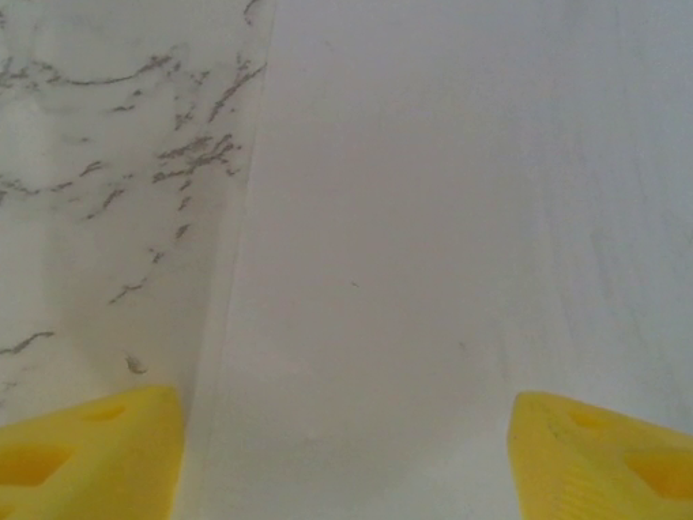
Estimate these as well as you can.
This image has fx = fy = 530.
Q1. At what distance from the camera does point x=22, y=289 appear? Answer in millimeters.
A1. 83 mm.

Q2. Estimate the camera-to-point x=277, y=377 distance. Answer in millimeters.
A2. 97 mm.

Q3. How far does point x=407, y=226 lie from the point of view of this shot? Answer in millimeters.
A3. 100 mm.

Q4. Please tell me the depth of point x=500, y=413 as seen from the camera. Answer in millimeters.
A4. 111 mm.

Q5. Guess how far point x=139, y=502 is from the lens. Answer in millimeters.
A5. 78 mm.

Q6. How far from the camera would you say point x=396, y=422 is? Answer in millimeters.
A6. 105 mm.

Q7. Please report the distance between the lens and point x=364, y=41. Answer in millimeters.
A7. 93 mm.

